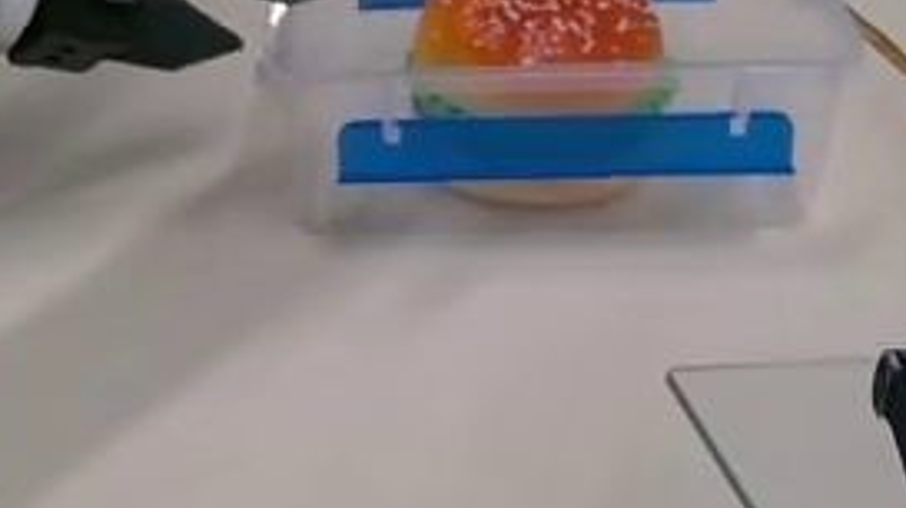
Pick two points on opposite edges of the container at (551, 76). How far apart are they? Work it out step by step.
Real size ~ 18.5 cm
Edge pixels: (260, 80), (847, 73)
Size in the image = sqrt((847 - 260)**2 + (80 - 73)**2) = 587 px
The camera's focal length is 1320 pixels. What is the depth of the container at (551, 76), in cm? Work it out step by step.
Depth = focal length * real size / size in the image = 1320 * 18.5 / 587 = 41.6 cm
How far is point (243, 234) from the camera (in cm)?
45.7
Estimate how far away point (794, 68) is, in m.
0.409
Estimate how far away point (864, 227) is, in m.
0.443
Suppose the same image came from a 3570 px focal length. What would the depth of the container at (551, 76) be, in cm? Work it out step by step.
Depth = focal length * real size / size in the image = 3570 * 18.5 / 587 = 112.5 cm
